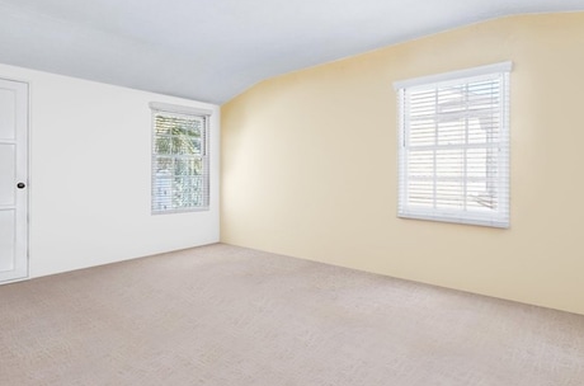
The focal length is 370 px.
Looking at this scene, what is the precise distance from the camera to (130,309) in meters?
3.10

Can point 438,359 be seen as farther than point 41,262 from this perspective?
No

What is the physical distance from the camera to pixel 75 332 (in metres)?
2.64

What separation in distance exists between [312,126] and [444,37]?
70.0 inches

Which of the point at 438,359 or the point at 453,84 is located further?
the point at 453,84

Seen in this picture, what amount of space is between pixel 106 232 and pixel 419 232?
3.70 meters

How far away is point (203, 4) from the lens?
2.86 m

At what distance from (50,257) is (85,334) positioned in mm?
1943

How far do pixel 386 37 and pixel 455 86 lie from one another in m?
0.84

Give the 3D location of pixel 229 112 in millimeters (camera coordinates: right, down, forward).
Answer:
(-994, -1269, 5725)

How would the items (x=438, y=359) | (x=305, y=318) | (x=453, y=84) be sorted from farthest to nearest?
1. (x=453, y=84)
2. (x=305, y=318)
3. (x=438, y=359)

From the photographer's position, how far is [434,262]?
12.8ft

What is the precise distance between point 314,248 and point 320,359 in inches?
99.9

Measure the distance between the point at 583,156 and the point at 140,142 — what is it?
4.68 metres

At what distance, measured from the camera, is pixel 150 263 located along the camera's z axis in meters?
4.61

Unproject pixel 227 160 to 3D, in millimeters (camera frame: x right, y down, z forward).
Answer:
(-1026, -520, 5816)

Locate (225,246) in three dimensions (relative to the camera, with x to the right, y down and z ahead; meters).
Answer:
(-1.03, 0.81, 5.64)

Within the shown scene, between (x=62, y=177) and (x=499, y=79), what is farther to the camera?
(x=62, y=177)

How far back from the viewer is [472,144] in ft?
11.9

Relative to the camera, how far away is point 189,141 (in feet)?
18.1

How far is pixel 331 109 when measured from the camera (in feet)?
15.0

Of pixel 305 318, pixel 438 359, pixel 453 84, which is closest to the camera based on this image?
pixel 438 359

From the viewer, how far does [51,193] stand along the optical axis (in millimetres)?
4029
